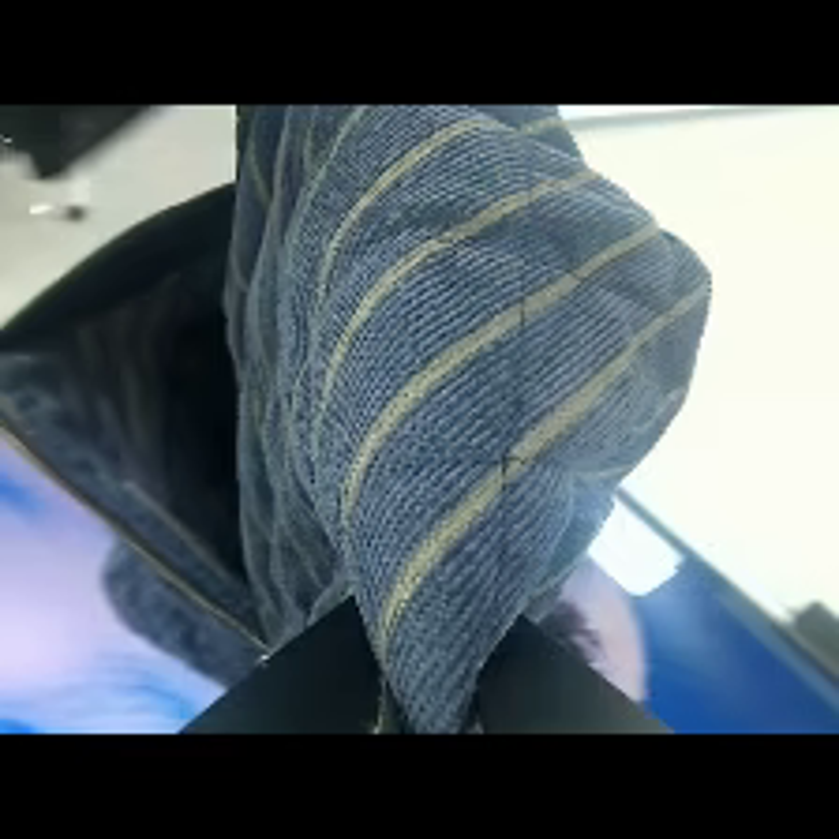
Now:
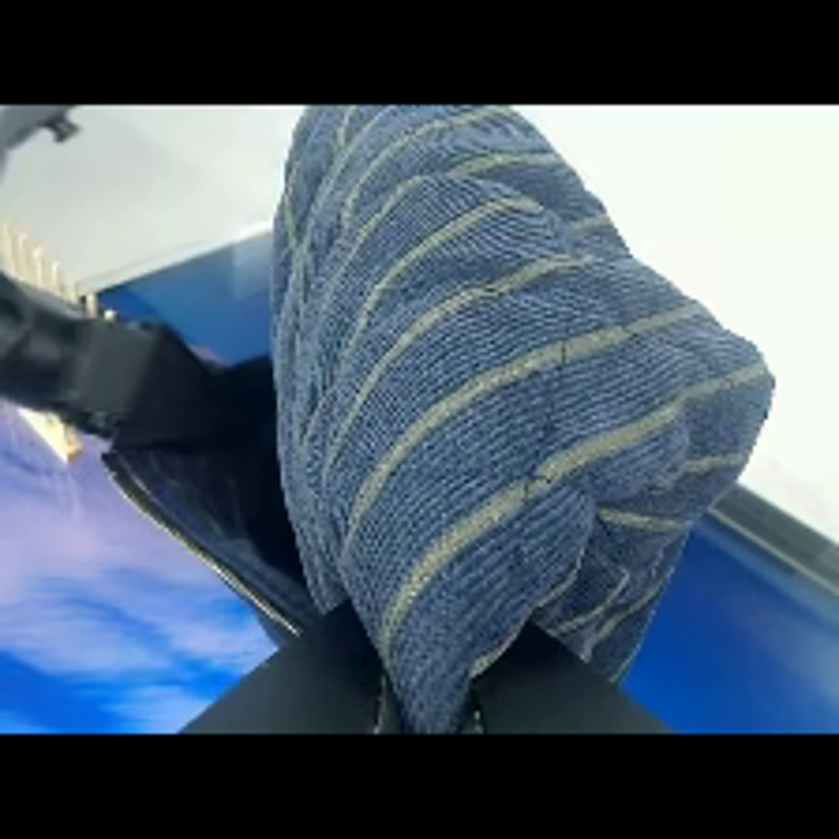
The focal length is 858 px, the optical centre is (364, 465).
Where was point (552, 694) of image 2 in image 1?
on the gripper
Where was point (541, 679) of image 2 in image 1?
on the gripper
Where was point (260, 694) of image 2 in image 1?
on the gripper
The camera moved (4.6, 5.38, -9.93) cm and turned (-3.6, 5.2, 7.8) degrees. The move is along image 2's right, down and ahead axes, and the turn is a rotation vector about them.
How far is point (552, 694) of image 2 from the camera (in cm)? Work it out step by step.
Same point in image 1: it moves with the camera, so can't triangulate
Depth by eye ≈ 11.2 cm
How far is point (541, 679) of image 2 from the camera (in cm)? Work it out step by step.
Same point in image 1: it moves with the camera, so can't triangulate
Depth by eye ≈ 11.6 cm
